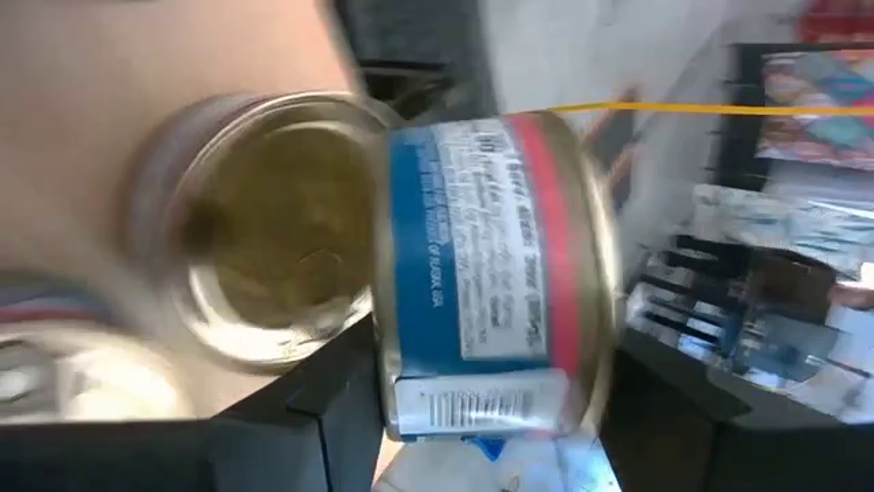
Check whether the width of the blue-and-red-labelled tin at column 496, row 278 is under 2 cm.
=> no
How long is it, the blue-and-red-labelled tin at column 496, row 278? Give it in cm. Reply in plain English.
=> At its longest, the blue-and-red-labelled tin at column 496, row 278 measures roughly 6 cm.
